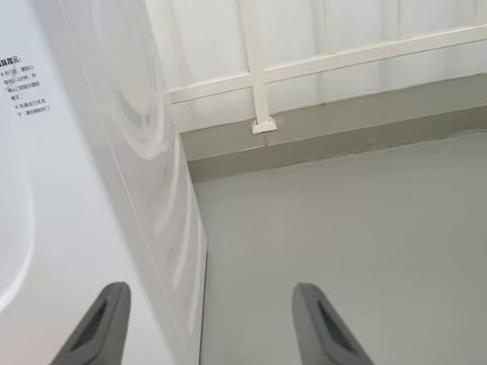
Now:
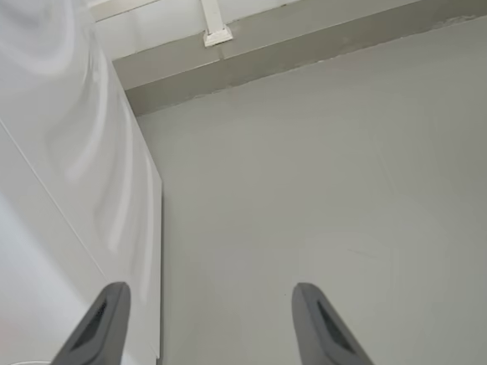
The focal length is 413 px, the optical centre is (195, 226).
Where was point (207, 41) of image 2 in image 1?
[254, 129]
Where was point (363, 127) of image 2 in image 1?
[383, 215]
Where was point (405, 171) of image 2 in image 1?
[416, 255]
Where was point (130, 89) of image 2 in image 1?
[190, 161]
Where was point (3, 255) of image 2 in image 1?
[110, 279]
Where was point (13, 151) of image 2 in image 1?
[130, 209]
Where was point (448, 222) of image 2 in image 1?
[448, 301]
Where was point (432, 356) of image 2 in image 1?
out of view
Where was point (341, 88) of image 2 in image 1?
[367, 179]
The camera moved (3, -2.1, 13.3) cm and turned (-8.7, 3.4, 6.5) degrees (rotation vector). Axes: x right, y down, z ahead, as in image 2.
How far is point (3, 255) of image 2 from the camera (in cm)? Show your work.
Match in image 1: (110, 279)
Lens distortion: small
With the camera's turn undone = (110, 279) rotated by (8.7, -3.4, -6.5) degrees = (88, 227)
Shift in x = 88 - 3 = 85 px
Pixels from centre = 88 - 195 = -107 px
Depth = (focal length × move right - pixels from centre × move ahead) / shift = (413 × 3 - (-107) × 13.3) / 85 = (1239 - (-1423.1)) / 85 = 2662.1 / 85 = 31.3 cm
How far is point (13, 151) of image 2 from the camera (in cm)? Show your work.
Match in image 1: (130, 209)
Lens distortion: small
With the camera's turn undone = (130, 209) rotated by (8.7, -3.4, -6.5) degrees = (98, 154)
Shift in x = 98 - 13 = 85 px
Pixels from centre = 98 - 195 = -97 px
Depth = (focal length × move right - pixels from centre × move ahead) / shift = (413 × 3 - (-97) × 13.3) / 85 = (1239 - (-1290.1)) / 85 = 2529.1 / 85 = 29.8 cm
